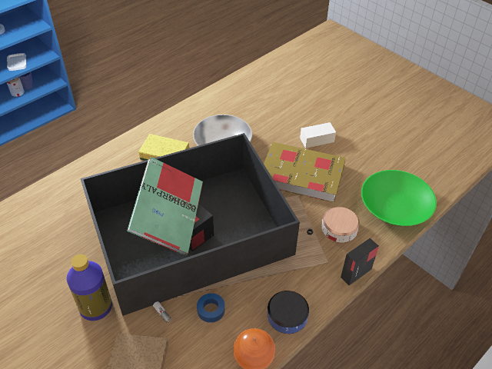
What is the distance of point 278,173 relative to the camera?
141.0 centimetres

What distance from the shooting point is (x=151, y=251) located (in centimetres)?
127.4

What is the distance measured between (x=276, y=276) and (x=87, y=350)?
1.382 ft

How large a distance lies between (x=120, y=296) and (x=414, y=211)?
0.721 metres

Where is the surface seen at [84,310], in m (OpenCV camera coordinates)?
(-0.324, 0.253, 1.131)

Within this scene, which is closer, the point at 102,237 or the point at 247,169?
the point at 102,237

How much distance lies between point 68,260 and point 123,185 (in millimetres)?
210

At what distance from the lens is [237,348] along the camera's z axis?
1.063 metres

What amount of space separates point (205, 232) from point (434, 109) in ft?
2.631

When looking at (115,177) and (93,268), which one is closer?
(93,268)

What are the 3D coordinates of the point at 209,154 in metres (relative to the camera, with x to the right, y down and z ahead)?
(-0.089, -0.072, 1.369)

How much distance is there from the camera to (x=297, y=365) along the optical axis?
6.537 ft

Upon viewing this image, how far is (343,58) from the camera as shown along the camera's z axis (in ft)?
5.896

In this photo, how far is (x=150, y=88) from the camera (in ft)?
9.958

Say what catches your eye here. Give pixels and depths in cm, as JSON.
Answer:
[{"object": "can", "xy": [287, 312], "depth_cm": 114.1}]

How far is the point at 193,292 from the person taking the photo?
120.7 centimetres

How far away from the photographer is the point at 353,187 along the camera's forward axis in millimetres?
1422

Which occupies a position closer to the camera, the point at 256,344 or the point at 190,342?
the point at 256,344
